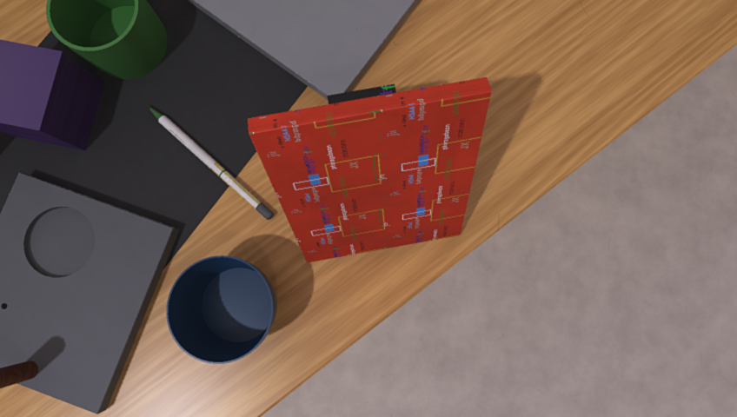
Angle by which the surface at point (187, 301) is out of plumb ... 9 deg
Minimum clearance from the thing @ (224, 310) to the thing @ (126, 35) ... 6.6 inches
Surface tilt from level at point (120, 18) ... 0 deg
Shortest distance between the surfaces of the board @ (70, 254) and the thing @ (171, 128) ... 2.1 inches
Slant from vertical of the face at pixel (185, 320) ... 8 deg
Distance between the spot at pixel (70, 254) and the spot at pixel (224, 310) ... 5.0 inches
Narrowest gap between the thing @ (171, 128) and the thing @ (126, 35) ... 1.0 inches
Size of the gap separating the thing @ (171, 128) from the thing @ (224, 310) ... 1.5 inches
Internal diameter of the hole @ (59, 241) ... 2.2 inches
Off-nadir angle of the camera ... 7 deg
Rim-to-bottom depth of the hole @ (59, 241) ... 0.2 inches
